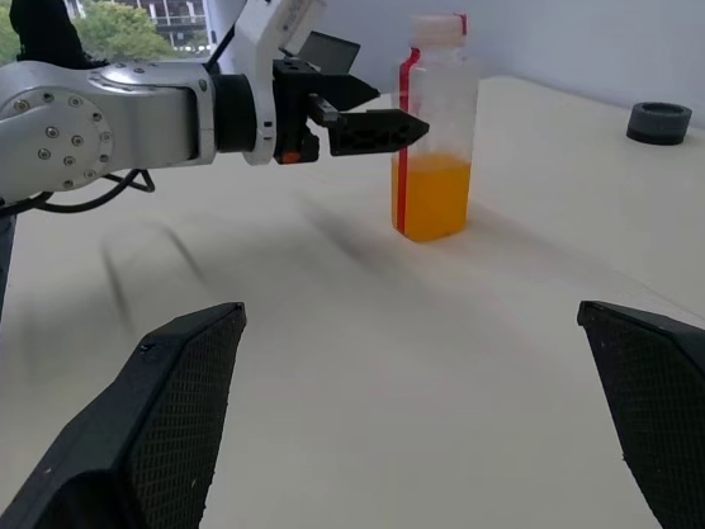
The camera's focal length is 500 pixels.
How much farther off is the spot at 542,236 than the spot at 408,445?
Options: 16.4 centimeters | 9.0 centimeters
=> 16.4 centimeters
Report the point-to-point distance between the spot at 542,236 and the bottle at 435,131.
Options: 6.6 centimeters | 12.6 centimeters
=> 12.6 centimeters
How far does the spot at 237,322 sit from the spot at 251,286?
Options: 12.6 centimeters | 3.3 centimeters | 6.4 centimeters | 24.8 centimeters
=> 24.8 centimeters
